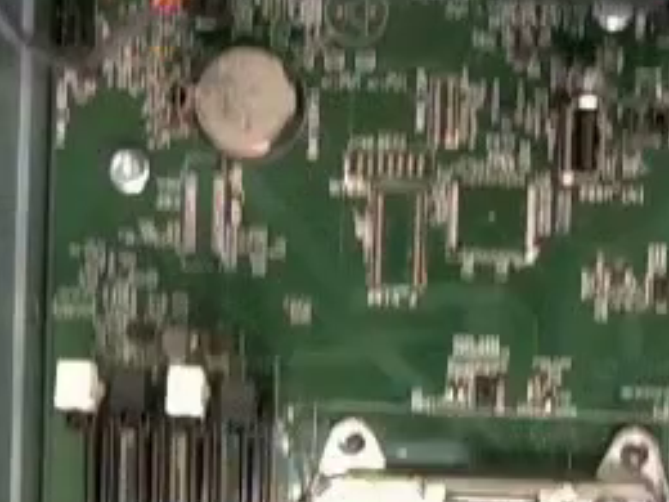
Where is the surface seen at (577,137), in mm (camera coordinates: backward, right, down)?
(-186, 45, -21)

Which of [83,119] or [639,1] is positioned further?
[83,119]

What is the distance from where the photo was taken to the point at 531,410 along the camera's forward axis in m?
0.20

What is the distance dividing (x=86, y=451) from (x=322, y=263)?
0.06 meters

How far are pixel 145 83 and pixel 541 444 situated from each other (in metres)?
0.11

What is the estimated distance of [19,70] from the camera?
203 millimetres

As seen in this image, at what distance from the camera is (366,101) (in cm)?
20.3

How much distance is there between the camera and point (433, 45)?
0.659 ft

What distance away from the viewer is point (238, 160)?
20.7cm

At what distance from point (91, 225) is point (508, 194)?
0.08 meters

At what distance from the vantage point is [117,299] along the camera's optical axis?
0.696 ft

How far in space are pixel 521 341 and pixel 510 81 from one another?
0.05 m

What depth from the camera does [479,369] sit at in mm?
203

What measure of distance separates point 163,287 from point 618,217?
0.09 metres

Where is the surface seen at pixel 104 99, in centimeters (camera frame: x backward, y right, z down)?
(-21.1, -4.5, -3.0)

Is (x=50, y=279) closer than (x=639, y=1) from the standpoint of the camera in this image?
No

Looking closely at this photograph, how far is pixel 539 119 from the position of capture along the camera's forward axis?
0.20 meters

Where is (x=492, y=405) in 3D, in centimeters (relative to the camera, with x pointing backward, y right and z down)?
(-20.2, 3.2, 3.1)

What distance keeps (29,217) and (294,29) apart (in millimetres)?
64

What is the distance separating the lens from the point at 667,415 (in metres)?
0.20
